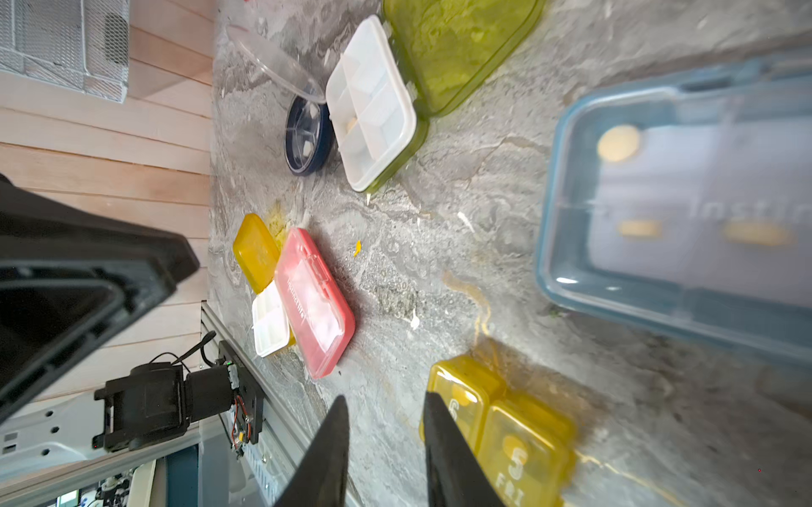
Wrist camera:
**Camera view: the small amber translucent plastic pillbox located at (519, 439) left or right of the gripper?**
Right

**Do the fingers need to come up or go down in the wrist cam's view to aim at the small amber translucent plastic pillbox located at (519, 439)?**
Down

